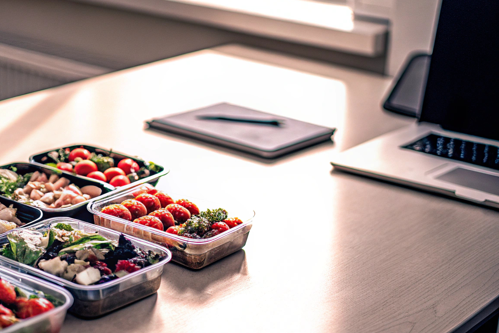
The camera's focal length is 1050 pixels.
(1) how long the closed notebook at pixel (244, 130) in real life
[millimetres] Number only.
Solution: 278
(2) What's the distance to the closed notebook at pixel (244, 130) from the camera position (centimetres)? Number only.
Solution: 160.1
